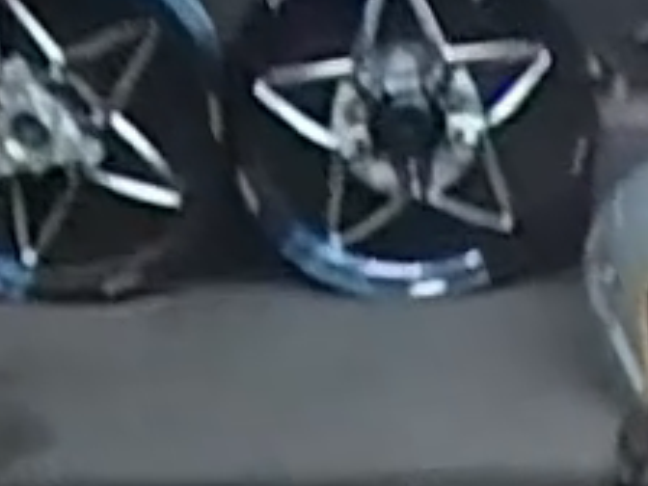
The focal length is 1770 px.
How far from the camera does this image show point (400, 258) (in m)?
1.939

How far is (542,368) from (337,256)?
365 mm

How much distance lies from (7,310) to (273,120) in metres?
0.365

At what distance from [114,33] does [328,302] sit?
1.206 ft

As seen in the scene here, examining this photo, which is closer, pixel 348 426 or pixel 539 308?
pixel 348 426

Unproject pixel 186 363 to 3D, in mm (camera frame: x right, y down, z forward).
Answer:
(-144, 127, 1893)

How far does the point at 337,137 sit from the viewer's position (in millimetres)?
1915

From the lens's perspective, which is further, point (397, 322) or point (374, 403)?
point (397, 322)

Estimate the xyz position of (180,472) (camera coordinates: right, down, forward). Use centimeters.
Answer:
(-12.2, 19.7, 153.8)

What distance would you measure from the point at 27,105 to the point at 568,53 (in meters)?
0.572

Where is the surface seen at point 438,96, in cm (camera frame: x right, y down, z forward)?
(12.3, -15.7, 190.2)

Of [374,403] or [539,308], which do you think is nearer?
[374,403]

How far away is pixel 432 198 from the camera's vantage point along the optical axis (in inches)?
75.54

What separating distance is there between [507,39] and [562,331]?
348mm

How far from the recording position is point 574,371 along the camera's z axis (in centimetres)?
163.1

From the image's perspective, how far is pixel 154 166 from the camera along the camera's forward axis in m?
1.916

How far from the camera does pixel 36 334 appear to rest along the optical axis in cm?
197.9

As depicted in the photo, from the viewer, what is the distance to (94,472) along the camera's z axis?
157.1 centimetres

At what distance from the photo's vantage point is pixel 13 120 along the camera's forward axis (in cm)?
183.7

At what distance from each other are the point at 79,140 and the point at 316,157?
0.251 metres

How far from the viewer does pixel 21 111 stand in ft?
6.028
